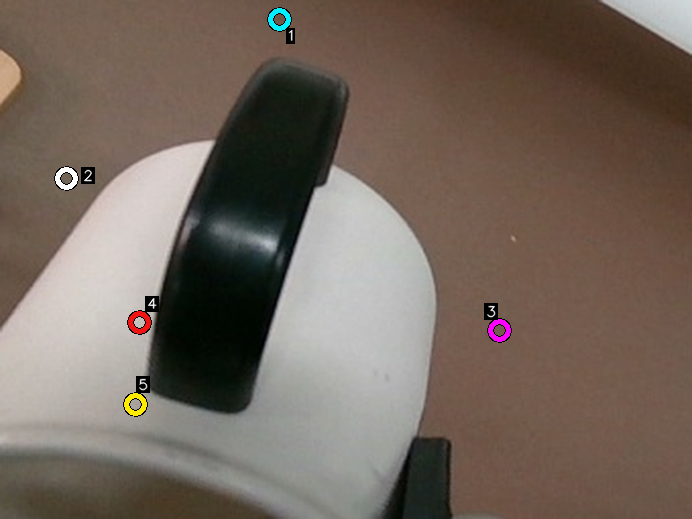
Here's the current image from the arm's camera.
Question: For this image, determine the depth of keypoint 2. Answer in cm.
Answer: 48 centimetres

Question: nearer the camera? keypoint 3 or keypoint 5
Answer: keypoint 5

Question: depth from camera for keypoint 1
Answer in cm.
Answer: 51 centimetres

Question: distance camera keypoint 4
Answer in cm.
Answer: 13 centimetres

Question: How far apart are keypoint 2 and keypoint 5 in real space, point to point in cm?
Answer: 38 centimetres

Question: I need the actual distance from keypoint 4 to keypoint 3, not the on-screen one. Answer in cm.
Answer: 43 centimetres

